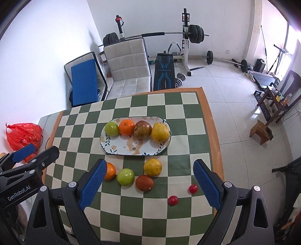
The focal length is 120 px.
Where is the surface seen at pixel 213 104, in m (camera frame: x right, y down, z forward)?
(0.850, -0.307, 1.352)

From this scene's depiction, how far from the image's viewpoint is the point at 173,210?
0.300 metres

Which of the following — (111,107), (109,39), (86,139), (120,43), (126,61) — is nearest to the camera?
(86,139)

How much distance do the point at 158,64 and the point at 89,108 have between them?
143.3 cm

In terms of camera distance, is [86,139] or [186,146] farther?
[86,139]

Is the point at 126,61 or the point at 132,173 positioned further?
the point at 126,61

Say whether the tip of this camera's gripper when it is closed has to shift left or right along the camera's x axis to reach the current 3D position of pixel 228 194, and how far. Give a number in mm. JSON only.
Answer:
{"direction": "right", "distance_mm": 54}

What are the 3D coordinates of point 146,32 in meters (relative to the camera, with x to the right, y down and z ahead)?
(-0.044, -1.636, 1.505)

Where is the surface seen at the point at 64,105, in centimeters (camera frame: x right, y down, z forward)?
(-91.1, -23.8, 99.4)

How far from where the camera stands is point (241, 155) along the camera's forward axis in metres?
0.965

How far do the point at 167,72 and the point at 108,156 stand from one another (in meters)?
1.470

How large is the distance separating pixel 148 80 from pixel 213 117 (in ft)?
2.892

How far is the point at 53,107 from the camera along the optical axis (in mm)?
825

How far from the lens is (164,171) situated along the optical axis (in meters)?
0.373

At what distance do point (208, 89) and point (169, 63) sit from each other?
2.351 feet

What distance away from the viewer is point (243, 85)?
4.815ft

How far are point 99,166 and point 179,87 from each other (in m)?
1.648

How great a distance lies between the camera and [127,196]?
1.126 ft

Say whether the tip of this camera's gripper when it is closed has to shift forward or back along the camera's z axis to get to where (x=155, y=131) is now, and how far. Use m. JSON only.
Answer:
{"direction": "forward", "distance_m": 0.246}

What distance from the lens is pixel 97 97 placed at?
3.320ft

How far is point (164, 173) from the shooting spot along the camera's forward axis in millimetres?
369

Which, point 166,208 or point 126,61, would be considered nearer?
point 166,208

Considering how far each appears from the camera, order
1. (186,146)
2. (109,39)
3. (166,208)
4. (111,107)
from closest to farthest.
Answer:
1. (166,208)
2. (186,146)
3. (111,107)
4. (109,39)

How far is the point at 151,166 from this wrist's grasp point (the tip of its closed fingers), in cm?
22.5

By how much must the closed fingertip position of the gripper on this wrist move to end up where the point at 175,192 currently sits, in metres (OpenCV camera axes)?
(0.085, 0.176, 0.201)

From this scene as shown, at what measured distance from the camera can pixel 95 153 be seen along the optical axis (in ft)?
1.445

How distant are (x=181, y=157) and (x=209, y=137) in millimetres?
136
